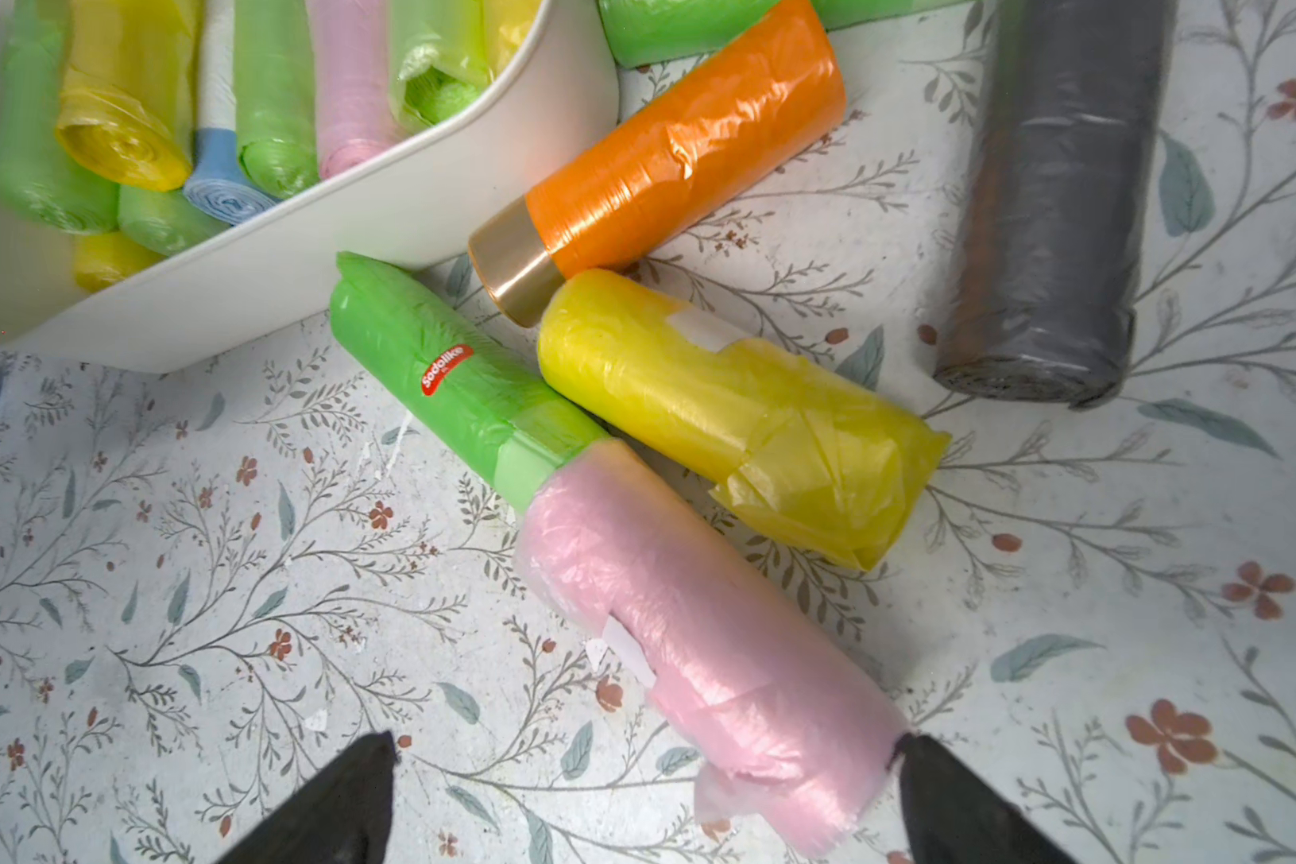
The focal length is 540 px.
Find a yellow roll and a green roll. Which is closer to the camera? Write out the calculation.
Yellow roll: pixel (814, 456), depth ≈ 15.4 cm
Green roll: pixel (465, 386), depth ≈ 21.0 cm
Depths: 15.4 < 21.0
Answer: yellow roll
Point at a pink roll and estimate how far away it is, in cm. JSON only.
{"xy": [794, 727], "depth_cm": 14.8}
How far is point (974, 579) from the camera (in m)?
0.178
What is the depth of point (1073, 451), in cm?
17.3
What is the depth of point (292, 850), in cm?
7.0
